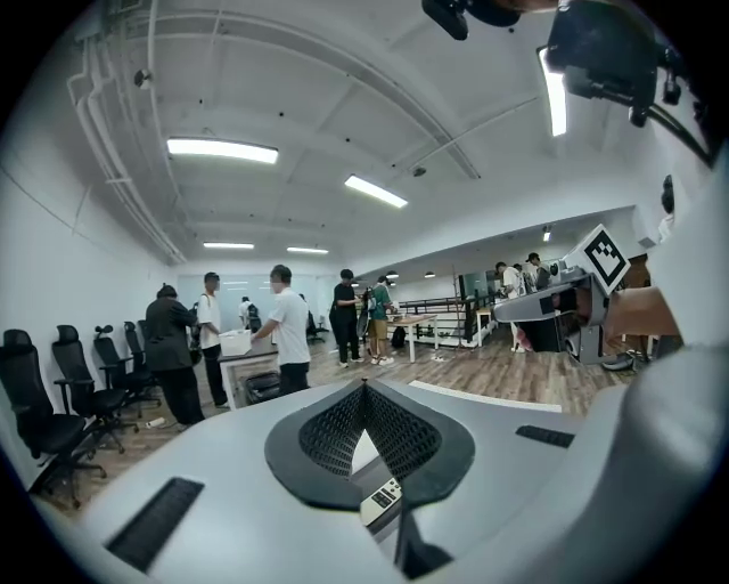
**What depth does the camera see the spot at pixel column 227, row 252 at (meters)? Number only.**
4.34

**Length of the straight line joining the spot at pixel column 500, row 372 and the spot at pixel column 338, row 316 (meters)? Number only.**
2.75

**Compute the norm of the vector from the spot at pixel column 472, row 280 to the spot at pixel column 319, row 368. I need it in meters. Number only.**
9.15

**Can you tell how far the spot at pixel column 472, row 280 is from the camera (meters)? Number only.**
8.67

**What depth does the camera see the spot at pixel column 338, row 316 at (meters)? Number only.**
3.16

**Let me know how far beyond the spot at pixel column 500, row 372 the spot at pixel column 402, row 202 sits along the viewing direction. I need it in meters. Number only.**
0.86

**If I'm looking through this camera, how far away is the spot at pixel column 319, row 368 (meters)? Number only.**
3.07

